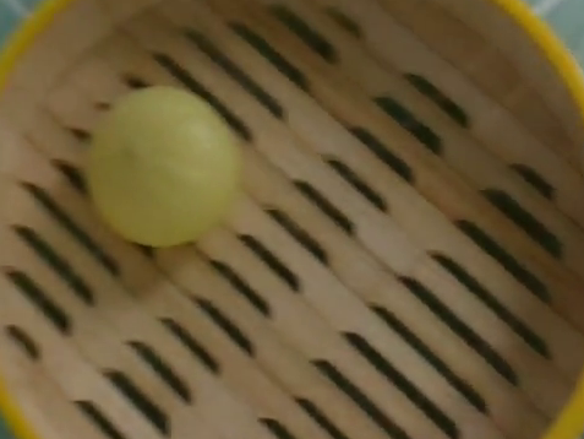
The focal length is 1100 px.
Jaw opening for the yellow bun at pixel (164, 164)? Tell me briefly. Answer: The breadth of the yellow bun at pixel (164, 164) is about 53mm.
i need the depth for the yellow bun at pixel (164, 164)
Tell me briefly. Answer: Measured from the camera, the yellow bun at pixel (164, 164) is 372mm away.
